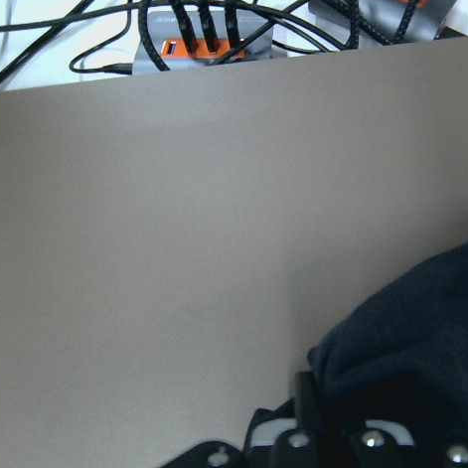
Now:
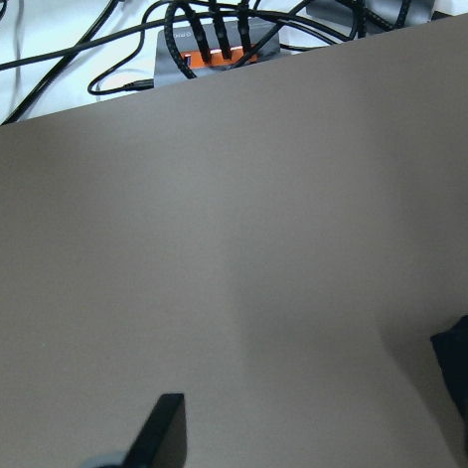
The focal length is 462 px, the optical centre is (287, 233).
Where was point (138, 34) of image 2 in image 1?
[126, 13]
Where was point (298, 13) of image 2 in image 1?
[294, 11]
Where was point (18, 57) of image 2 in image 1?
[8, 21]
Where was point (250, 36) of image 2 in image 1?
[240, 30]
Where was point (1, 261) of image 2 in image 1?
out of view
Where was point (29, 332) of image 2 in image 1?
out of view
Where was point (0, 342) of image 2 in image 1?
out of view
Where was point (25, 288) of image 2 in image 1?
out of view
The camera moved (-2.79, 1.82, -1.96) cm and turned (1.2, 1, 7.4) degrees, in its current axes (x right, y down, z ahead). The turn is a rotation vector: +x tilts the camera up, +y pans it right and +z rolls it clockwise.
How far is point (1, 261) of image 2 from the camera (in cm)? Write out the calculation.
In image 1: out of view, so can't triangulate
Depth by eye ≈ 27.8 cm
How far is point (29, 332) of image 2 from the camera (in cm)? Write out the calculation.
In image 1: out of view, so can't triangulate
Depth by eye ≈ 26.1 cm
